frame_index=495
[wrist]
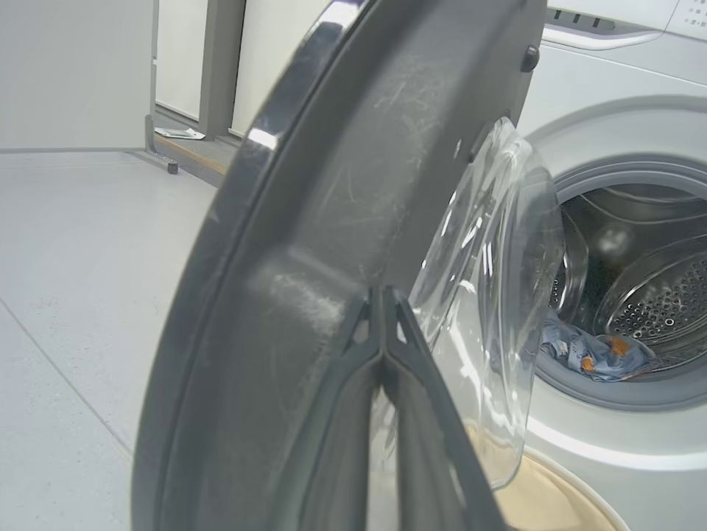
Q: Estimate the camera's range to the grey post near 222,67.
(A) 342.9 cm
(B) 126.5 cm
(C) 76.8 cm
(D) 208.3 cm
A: D
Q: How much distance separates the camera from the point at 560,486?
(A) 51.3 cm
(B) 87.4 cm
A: A
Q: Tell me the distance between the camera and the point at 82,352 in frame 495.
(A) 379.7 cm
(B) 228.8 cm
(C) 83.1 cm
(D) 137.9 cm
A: C
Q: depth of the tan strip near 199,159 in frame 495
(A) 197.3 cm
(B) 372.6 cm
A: A
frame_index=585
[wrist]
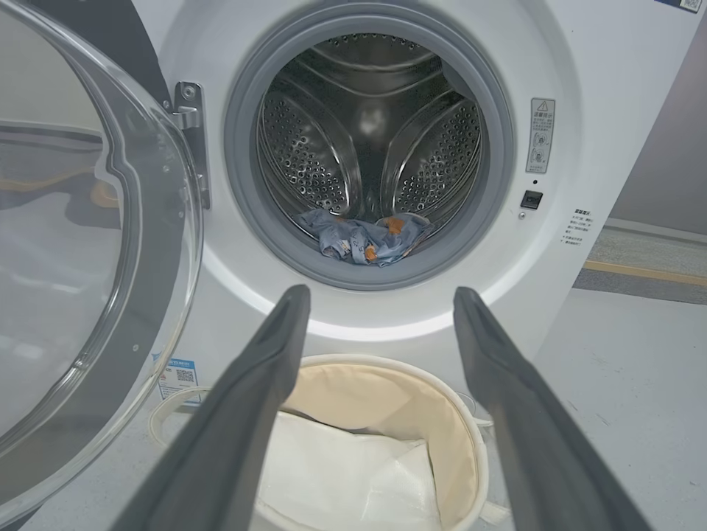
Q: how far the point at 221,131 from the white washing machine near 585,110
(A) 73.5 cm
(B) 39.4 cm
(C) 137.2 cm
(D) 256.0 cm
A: B
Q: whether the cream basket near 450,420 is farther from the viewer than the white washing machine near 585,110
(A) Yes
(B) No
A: A
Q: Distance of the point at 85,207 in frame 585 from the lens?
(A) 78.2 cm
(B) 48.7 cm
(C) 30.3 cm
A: C
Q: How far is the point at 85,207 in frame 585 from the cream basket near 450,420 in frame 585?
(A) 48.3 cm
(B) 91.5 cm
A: A
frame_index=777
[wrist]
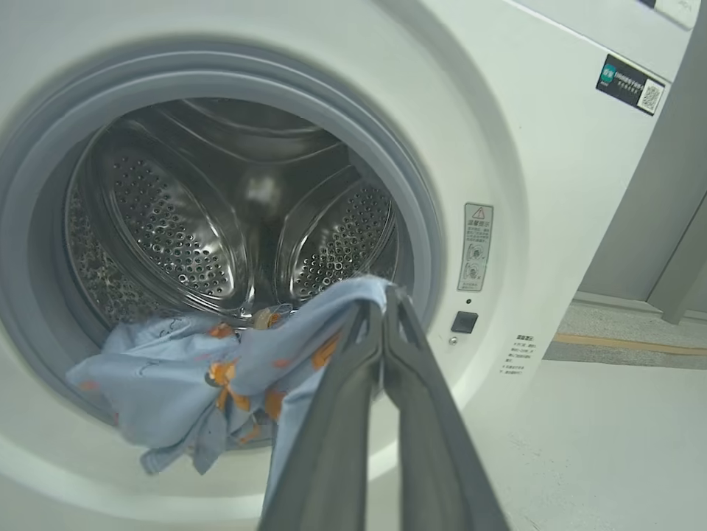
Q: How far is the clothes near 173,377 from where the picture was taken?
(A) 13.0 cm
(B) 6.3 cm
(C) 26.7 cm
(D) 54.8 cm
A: C
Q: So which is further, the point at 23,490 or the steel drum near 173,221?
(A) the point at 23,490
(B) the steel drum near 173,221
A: B
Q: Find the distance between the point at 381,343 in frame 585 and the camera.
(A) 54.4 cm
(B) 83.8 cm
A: A
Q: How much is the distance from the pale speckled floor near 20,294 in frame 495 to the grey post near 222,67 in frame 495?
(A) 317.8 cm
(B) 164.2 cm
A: B
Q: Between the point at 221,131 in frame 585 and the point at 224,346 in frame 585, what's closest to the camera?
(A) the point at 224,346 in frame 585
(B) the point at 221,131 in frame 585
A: B
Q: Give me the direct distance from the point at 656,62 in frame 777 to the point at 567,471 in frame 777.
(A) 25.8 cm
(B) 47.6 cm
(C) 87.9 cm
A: C
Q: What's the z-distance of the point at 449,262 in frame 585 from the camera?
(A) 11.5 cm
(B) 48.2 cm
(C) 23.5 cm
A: B
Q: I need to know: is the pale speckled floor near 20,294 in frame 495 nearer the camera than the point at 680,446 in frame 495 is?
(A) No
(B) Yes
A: A
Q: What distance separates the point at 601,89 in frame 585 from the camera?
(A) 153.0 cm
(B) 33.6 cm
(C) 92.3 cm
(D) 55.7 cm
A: B
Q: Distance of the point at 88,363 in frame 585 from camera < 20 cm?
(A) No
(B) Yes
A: A
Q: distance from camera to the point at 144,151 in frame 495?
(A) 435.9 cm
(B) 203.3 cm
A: B
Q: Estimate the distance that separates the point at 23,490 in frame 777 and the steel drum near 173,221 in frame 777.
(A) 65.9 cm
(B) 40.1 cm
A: B
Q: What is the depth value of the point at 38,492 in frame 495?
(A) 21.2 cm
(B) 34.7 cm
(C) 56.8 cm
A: C
